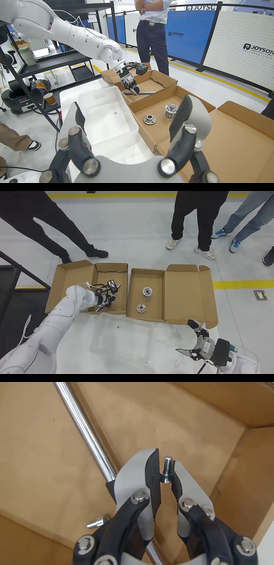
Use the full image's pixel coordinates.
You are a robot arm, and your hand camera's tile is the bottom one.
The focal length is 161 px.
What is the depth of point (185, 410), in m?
0.16
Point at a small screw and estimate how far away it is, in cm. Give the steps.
Position in the image: (167, 470)
Endpoints: (165, 483), (167, 456)
Span in pixels = √((167 − 165)² + (483 − 456)²) = 27 px
True span ≈ 2.2 cm
Depth = focal length × true span ÷ span in pixels = 161 × 2.2 ÷ 27 = 13.1 cm
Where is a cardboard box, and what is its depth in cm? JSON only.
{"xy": [12, 395], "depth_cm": 14.4}
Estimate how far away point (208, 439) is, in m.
0.17
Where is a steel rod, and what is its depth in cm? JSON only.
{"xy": [85, 426], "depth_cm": 14.5}
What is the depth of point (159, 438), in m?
0.16
